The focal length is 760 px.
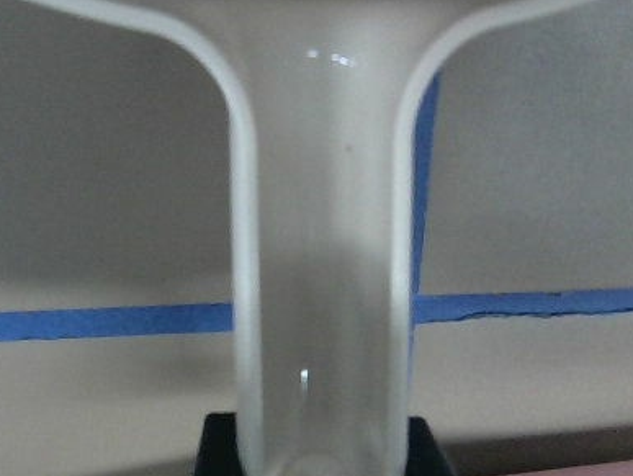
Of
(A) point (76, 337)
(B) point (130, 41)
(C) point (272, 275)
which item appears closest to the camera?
(C) point (272, 275)

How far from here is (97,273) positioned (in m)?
0.198

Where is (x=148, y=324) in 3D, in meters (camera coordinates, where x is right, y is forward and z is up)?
(-0.046, 0.205, -0.024)

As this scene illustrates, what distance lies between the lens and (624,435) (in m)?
0.244

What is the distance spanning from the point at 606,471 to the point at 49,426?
0.171m

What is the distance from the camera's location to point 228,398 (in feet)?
0.711

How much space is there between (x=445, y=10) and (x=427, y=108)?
61 millimetres

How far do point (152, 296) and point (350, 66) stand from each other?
94 mm

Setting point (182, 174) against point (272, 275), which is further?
point (182, 174)

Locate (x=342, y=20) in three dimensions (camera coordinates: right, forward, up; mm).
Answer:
(5, 139, 39)

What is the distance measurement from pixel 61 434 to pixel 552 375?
146 millimetres

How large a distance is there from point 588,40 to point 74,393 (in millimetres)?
166

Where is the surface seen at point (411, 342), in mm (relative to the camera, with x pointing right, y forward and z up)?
(27, 218, -30)

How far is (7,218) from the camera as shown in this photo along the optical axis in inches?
7.43

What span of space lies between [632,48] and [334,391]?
125mm

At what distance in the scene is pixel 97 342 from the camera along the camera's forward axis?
20.5cm

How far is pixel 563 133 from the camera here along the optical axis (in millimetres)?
206

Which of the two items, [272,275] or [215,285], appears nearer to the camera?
[272,275]

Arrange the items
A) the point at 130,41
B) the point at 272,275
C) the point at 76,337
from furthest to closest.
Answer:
the point at 76,337
the point at 130,41
the point at 272,275

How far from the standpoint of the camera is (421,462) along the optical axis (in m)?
0.132

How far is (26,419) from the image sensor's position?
209 millimetres

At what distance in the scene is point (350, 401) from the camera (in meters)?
0.140

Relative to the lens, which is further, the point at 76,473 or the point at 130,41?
the point at 76,473
